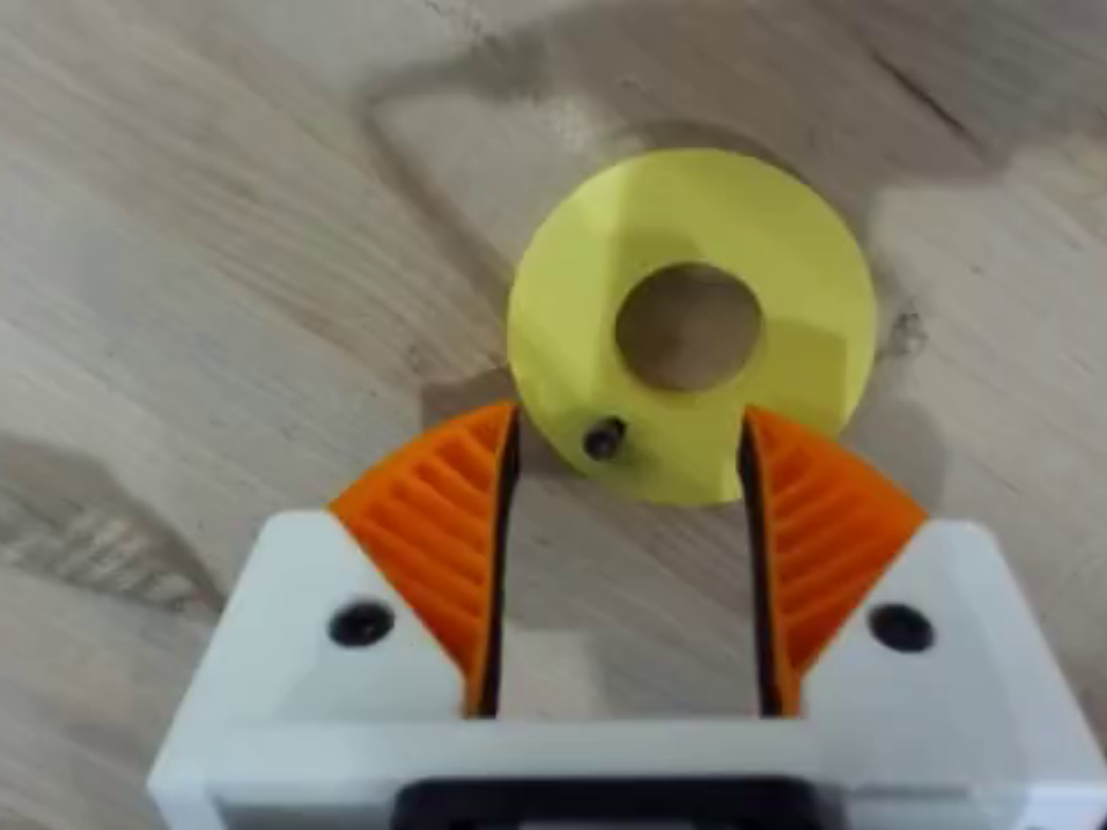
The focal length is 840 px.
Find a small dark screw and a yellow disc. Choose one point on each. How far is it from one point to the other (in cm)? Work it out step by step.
Small dark screw: at (605, 436), depth ≈ 20.9 cm
Yellow disc: at (681, 206), depth ≈ 19.6 cm
Difference in the image plane ≈ 5.7 cm
Depth difference = 20.9 - 19.6 = 1.3 cm
Straight-line distance = √(difference in the image plane² + depth difference²) = √(5.7² + 1.3²) = 5.8 cm
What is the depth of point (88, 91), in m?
0.208
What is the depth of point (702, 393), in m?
0.221
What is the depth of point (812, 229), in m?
0.197
